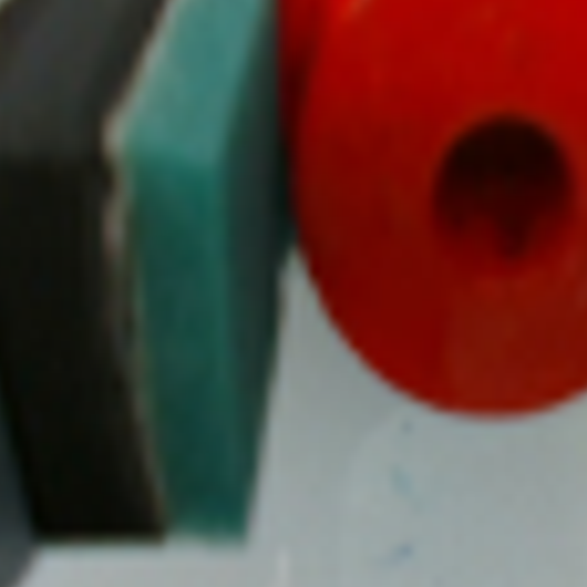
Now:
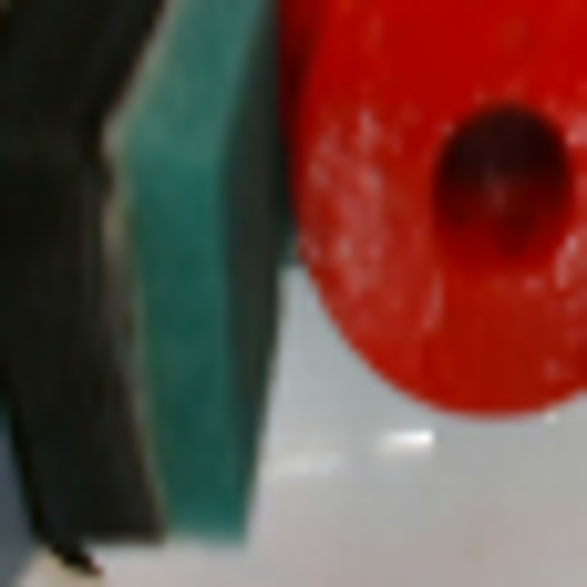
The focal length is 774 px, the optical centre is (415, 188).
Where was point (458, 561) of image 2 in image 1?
out of view
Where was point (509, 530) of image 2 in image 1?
out of view
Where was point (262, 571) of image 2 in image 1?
out of view
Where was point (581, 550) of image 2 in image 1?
out of view
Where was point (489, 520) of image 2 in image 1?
out of view
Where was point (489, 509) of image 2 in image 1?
out of view
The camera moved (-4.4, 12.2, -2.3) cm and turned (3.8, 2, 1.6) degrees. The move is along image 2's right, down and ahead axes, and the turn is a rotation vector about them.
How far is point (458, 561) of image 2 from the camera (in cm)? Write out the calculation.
Same point in image 1: out of view, so can't triangulate
Estimated depth ≈ 32.5 cm
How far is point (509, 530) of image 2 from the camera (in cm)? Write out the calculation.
Same point in image 1: out of view, so can't triangulate
Estimated depth ≈ 32.1 cm
